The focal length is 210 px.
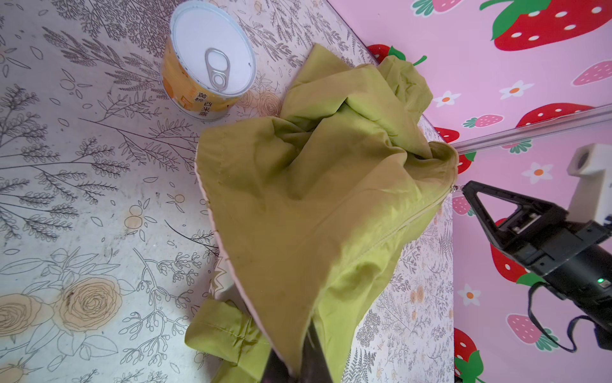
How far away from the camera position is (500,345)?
61.9 centimetres

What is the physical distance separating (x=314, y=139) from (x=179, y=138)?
15.0 centimetres

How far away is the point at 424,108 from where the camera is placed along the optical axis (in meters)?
0.53

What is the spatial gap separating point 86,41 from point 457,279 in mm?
987

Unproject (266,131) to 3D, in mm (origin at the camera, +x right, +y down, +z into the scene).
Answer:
(-35, -75, 247)

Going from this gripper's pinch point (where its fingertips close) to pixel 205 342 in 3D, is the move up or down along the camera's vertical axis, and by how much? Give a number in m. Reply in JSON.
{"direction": "down", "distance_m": 0.065}

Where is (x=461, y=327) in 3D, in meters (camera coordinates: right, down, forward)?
(0.537, 0.384, 0.695)

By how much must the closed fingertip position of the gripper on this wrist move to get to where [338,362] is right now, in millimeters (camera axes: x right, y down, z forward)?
(45, 105, 128)

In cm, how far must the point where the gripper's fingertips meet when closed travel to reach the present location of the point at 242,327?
13.4

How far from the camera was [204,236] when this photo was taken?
0.755 ft

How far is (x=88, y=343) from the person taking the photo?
171 mm

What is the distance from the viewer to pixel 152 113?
0.684 feet

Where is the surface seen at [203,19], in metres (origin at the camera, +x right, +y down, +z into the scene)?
(-0.081, -0.146, 0.183)

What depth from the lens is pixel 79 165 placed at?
175 mm

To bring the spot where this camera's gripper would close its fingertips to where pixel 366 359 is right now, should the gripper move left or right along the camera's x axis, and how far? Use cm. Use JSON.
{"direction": "right", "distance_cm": 12.6}

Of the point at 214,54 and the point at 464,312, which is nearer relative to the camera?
the point at 214,54

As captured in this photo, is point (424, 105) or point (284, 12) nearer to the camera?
point (284, 12)

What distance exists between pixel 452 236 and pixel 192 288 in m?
0.87

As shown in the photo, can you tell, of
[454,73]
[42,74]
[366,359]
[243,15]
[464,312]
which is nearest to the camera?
[42,74]

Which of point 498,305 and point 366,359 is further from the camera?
point 498,305

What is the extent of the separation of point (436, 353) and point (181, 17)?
0.81 meters

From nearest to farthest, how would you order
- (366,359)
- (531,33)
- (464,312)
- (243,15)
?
(243,15), (366,359), (531,33), (464,312)

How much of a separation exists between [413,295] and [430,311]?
0.10 meters

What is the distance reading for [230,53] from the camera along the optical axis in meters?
0.20

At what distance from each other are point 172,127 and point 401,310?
0.53m

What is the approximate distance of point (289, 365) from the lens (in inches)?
2.59

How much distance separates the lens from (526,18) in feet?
1.32
